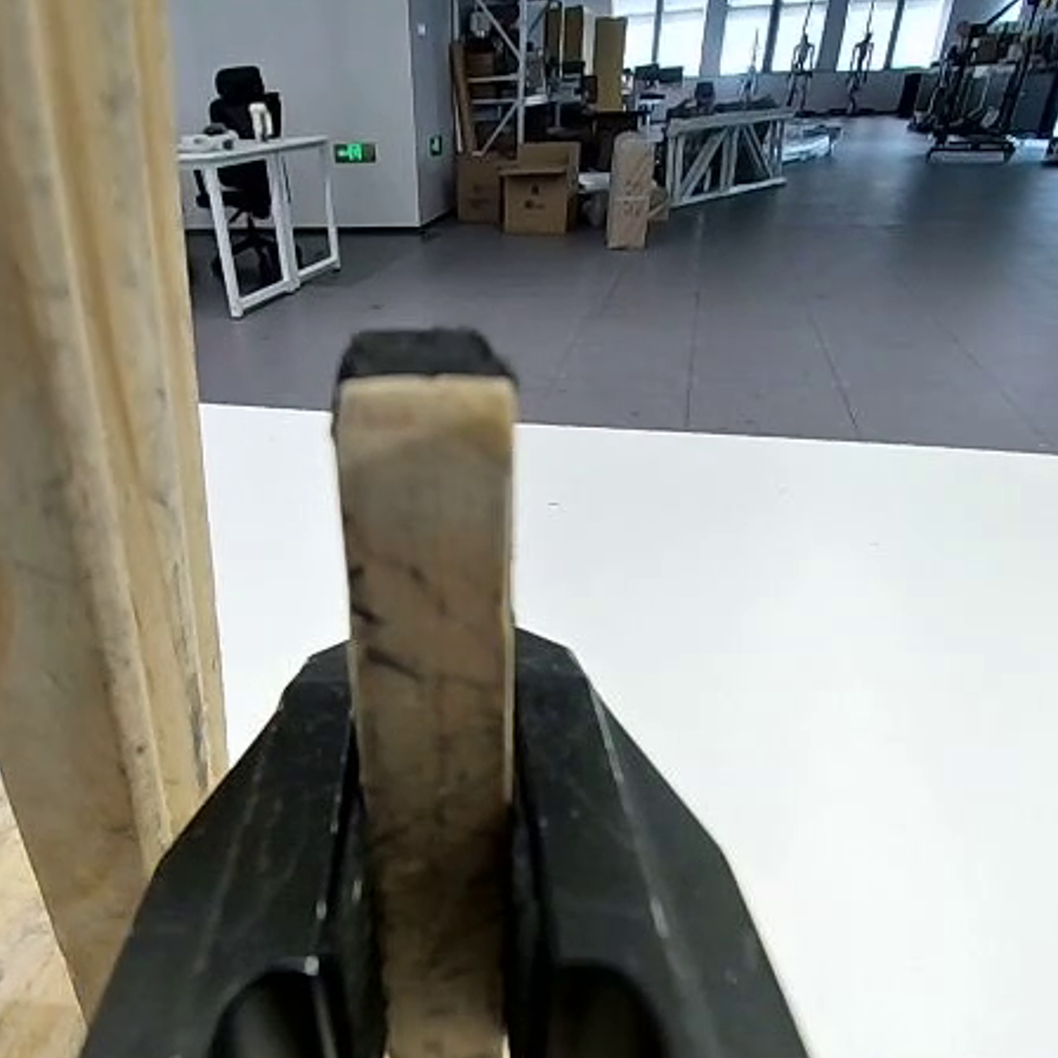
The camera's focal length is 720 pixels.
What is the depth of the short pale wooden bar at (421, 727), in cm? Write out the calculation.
Actual size ~ 1.3 cm
Edge pixels: (355, 727), (513, 727)
Size in the image = 513 - 355 = 158 px
Distance from the camera = focal length * actual size / size in the image = 720 * 1.3 / 158 = 5.9 cm
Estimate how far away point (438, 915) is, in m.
0.066
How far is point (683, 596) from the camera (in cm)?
29.5
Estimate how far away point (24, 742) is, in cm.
8.3
